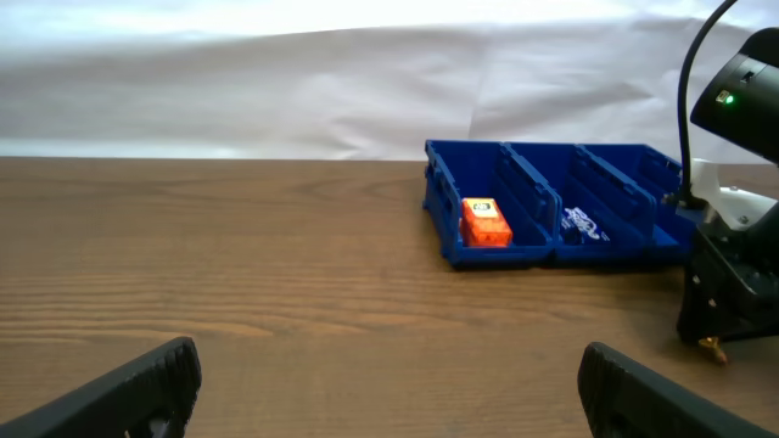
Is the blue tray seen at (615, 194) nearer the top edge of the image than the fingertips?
Yes.
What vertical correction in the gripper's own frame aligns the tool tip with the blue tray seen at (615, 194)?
9.2 centimeters down.
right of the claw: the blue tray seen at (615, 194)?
Yes.
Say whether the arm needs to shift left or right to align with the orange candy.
Right.
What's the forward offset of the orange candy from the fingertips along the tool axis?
Approximately 27.9 centimeters.
